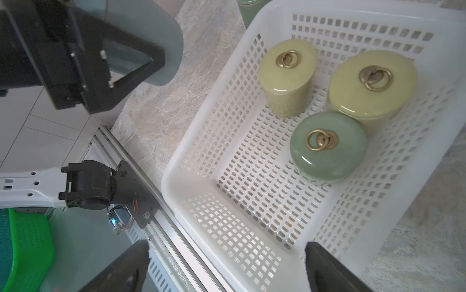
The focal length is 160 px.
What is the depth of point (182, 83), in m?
0.471
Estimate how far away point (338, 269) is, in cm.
7.1
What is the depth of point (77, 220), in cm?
54.0
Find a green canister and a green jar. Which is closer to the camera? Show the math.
Green canister: pixel (288, 63), depth: about 22.9 cm
Green jar: pixel (329, 140), depth: about 19.0 cm
Compare the depths: 19.0 < 22.9
Closer to the camera: green jar
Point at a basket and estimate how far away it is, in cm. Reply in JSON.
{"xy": [251, 210], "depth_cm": 30.9}
